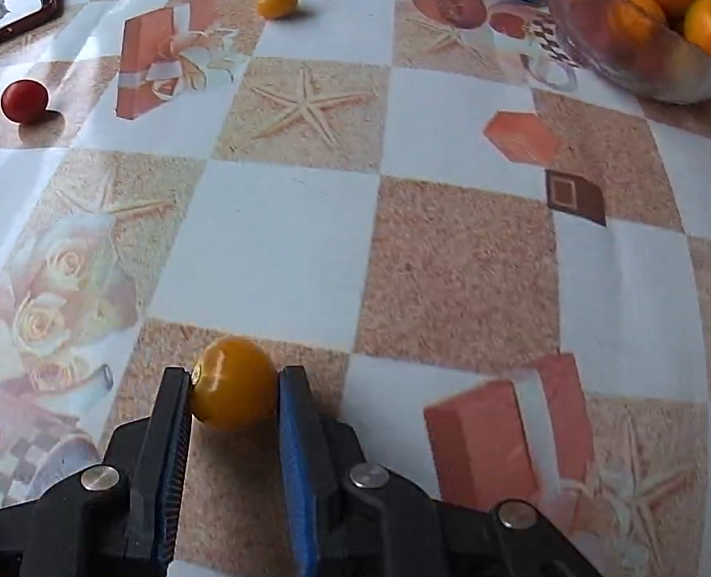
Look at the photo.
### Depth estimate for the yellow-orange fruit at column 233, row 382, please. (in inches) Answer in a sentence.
The distance from the camera to the yellow-orange fruit at column 233, row 382 is 4.3 in.

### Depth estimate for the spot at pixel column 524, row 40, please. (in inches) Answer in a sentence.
The distance from the camera to the spot at pixel column 524, row 40 is 8.6 in.

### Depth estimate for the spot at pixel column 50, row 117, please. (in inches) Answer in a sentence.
The distance from the camera to the spot at pixel column 50, row 117 is 7.2 in.

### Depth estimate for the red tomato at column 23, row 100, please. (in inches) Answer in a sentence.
The distance from the camera to the red tomato at column 23, row 100 is 6.7 in.

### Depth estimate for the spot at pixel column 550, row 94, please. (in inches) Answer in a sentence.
The distance from the camera to the spot at pixel column 550, row 94 is 7.8 in.

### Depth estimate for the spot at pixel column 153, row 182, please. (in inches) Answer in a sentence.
The distance from the camera to the spot at pixel column 153, row 182 is 6.5 in.

